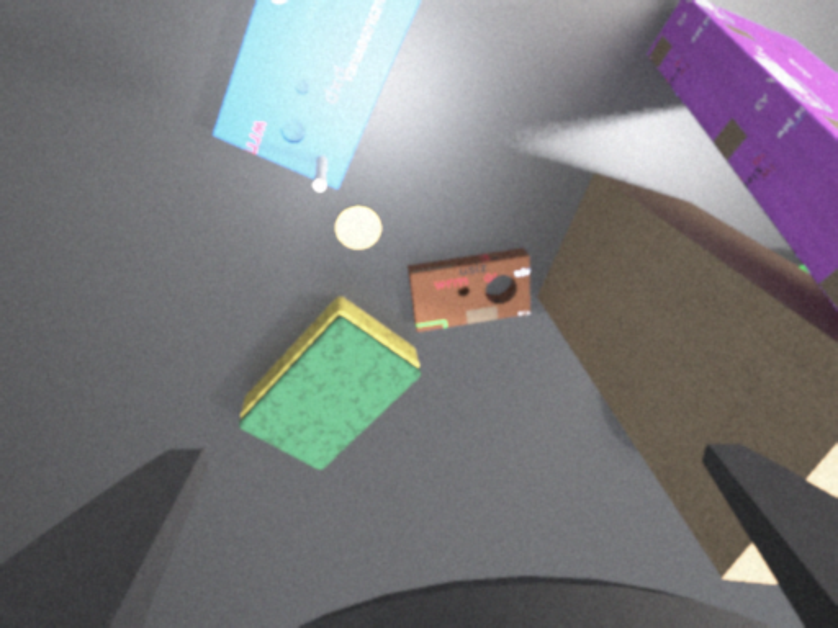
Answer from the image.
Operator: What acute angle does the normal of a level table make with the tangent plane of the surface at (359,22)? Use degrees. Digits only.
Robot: 90
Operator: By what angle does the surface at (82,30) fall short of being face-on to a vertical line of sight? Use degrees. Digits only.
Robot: 0
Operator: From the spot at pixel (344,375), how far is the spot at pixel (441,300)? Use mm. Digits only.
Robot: 63
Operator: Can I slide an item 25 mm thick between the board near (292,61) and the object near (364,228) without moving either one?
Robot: No.
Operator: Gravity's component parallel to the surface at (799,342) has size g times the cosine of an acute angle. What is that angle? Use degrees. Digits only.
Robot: 0
